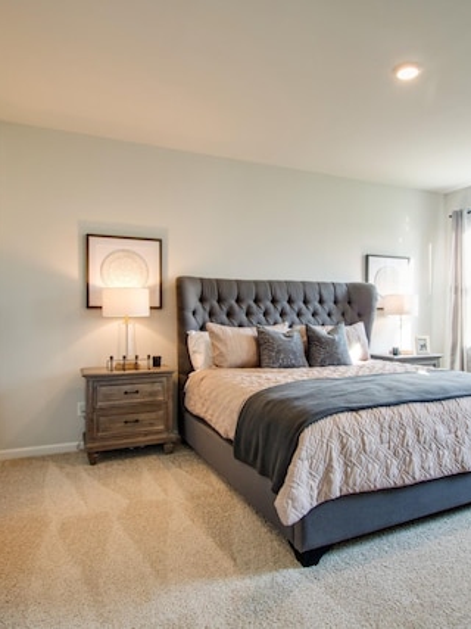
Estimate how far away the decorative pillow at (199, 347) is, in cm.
379.3
